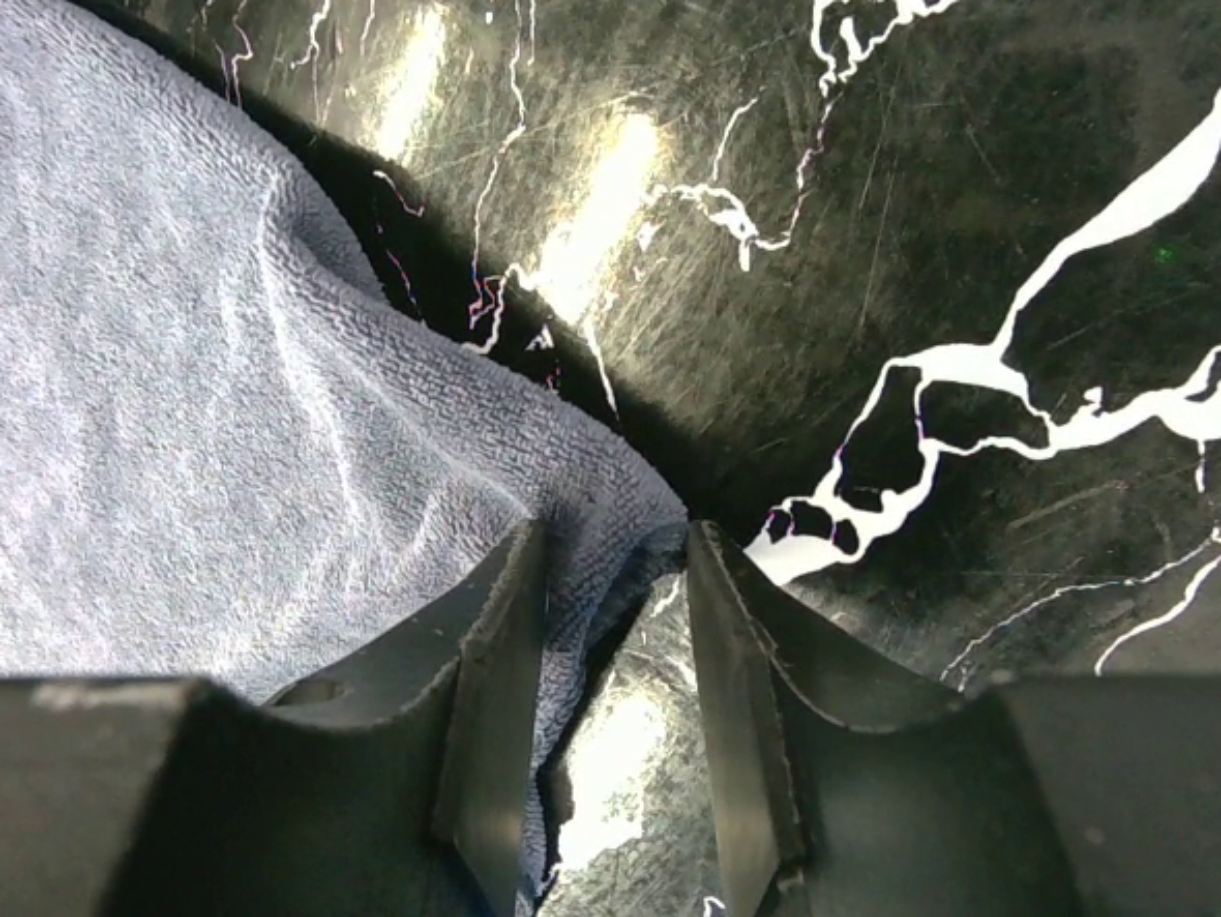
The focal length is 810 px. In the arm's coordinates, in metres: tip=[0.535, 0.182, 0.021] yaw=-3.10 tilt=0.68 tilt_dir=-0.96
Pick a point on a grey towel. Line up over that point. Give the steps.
Grey towel: at (228, 466)
Going straight down, the gripper lands at: (615, 534)
Offset right in the image ~ -0.102 m
Offset up in the image ~ -0.002 m
Image right, in the arm's axes = (cos(yaw), sin(yaw)) = (cos(-3.10), sin(-3.10)) = (-0.999, -0.042)
Image up, in the arm's axes = (-sin(yaw), cos(yaw)) = (0.042, -0.999)
Move = offset right * image right + offset up * image up = -0.102 * (-0.999, -0.042) + (-0.002) * (0.042, -0.999) = (0.102, 0.006) m
Goal = tip + move = (0.535, 0.182) + (0.102, 0.006) = (0.637, 0.188) m
Length of the move = sqrt(0.102**2 + 0.006**2) = 0.102 m
Already lined up (within 0.02 m)? 0.102 >= 0.02, so no
